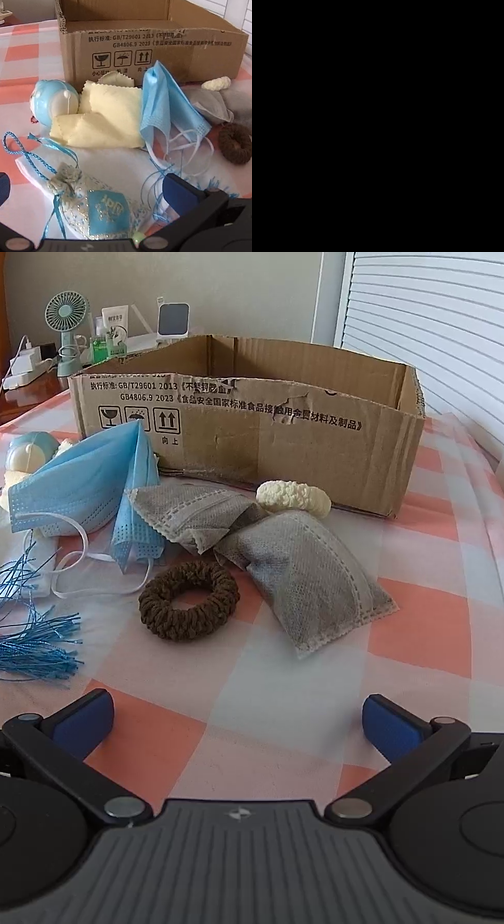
Between the open cardboard box at (152, 49) and the blue-white ball at (51, 103), what's closest to the camera?
blue-white ball

Of the two, the brown scrunchie at (236, 144) and the blue face mask at (165, 109), which one is farther back?
brown scrunchie

So is the spot at pixel (147, 150) further from the camera than 40cm, would you say? Write 1 for yes and 0 for no.
0

Judging from the image, how far is the blue-white ball at (51, 103) from the blue tasselled sachet at (98, 206) (centimetres)? Number only.
10.4

From where this photo was taken, how far away is the blue tasselled sachet at (98, 206) (centimetres)? Number only.
14.3

What's the distance to the yellow cloth at (105, 115) from the camera position (centimetres)? Number only.
21.2

Please tell me whether the spot at pixel (214, 157) or the spot at pixel (123, 72) is farther from the camera.
spot at pixel (123, 72)

